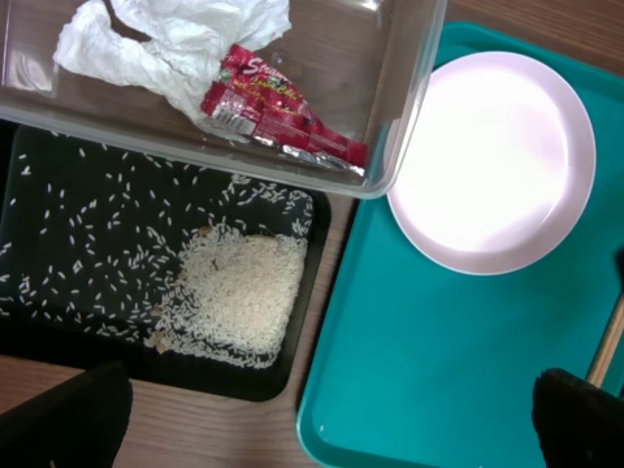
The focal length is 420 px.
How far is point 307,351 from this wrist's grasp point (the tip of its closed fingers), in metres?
0.299

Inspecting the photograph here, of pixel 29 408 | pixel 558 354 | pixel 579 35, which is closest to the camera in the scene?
pixel 29 408

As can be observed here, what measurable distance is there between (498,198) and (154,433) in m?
0.379

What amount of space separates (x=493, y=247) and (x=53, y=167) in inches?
14.90

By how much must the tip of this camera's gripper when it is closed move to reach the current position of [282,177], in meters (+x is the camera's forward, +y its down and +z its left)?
(0.185, -0.071, 0.023)

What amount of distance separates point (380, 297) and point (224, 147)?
186 mm

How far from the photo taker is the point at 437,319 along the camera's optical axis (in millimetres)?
387

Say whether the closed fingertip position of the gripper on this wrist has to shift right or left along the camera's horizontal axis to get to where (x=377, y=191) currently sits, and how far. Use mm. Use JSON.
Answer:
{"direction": "right", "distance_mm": 38}

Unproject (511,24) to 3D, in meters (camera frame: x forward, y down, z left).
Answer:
(0.351, -0.180, -0.171)

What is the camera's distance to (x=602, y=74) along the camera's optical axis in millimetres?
349

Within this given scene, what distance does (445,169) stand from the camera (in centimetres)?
36.2

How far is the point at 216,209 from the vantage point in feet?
1.181

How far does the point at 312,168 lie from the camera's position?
1.083ft

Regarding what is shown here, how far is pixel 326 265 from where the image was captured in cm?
37.3

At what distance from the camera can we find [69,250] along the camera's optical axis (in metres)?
0.359

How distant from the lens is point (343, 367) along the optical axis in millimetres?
389

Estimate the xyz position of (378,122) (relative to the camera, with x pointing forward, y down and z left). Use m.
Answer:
(0.329, -0.087, -0.053)

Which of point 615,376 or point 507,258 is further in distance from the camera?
point 615,376

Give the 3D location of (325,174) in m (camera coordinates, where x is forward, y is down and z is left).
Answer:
(0.323, -0.045, -0.011)

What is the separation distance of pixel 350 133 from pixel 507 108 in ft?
0.453

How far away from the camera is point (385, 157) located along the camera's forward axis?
0.918 ft

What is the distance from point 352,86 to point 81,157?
228mm

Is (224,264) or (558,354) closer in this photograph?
(224,264)

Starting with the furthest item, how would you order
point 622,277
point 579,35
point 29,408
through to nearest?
point 579,35
point 622,277
point 29,408

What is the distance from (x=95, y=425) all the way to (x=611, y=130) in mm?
445

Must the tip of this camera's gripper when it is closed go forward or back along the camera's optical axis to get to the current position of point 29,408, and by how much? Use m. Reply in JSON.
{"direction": "back", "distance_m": 0.024}

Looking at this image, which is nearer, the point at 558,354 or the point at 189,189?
the point at 189,189
